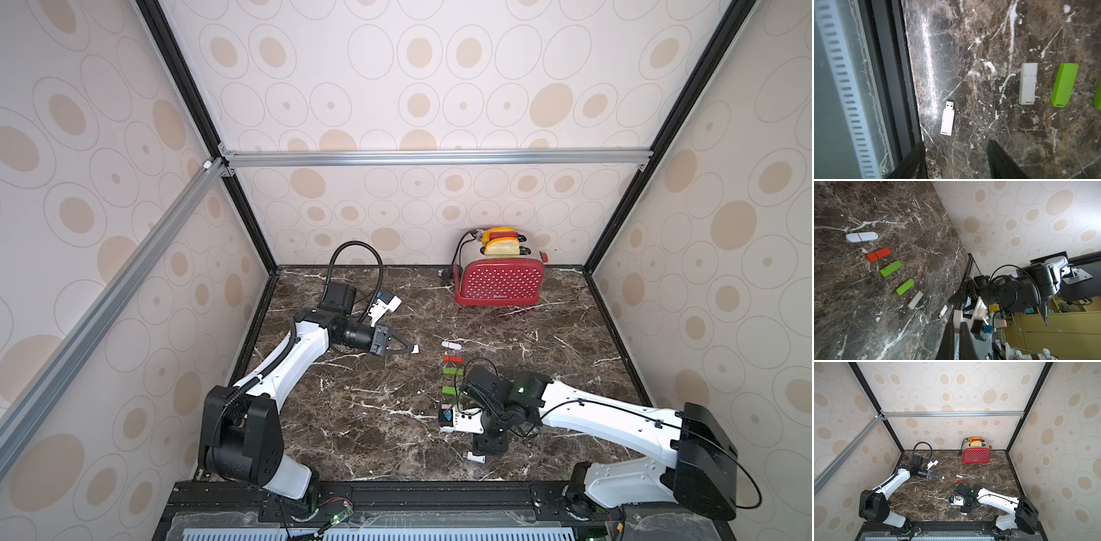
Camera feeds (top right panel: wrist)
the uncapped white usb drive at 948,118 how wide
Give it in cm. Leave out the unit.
1.8
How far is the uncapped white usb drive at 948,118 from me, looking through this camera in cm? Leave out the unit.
16.0
